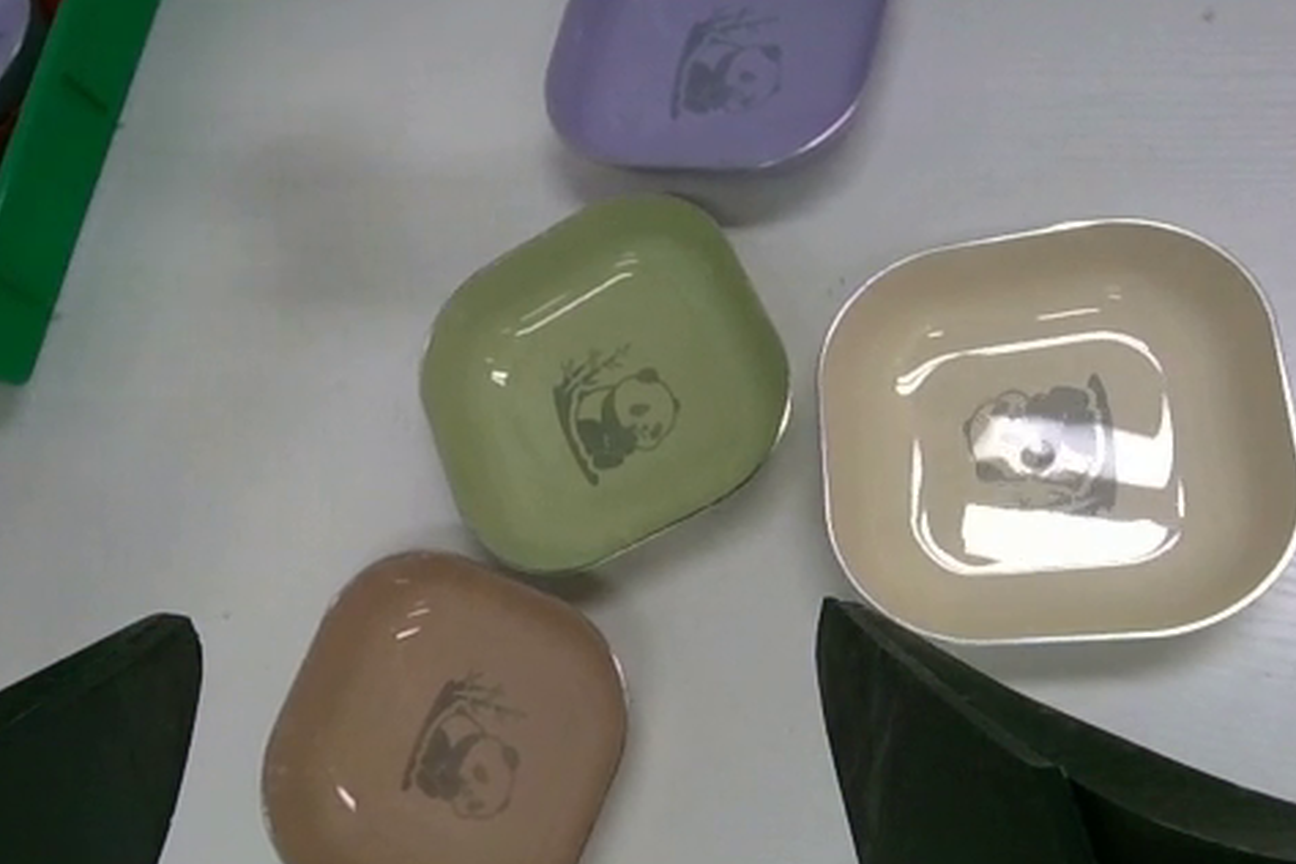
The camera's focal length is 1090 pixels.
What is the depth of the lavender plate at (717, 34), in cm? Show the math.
True size: about 13.7 cm
Edge pixels: (564, 19), (881, 19)
Size in pixels = 881 - 564 = 317 px
Depth = focal length * true size / size in pixels = 1090 * 13.7 / 317 = 47.1 cm
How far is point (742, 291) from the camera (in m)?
0.42
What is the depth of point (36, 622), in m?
0.56
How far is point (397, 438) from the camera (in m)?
0.50
